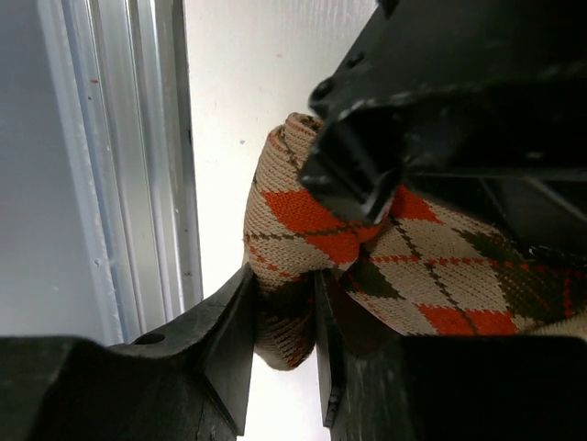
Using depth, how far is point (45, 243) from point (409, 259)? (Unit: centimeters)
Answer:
roughly 29.7 centimeters
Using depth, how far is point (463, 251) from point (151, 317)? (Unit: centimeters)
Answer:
roughly 21.4 centimeters
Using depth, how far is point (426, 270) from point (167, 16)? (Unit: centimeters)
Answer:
roughly 15.5 centimeters
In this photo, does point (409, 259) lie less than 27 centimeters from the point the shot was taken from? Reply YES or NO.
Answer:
YES
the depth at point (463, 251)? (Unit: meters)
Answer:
roughly 0.118 meters
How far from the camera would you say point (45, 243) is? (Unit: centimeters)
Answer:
roughly 29.1 centimeters
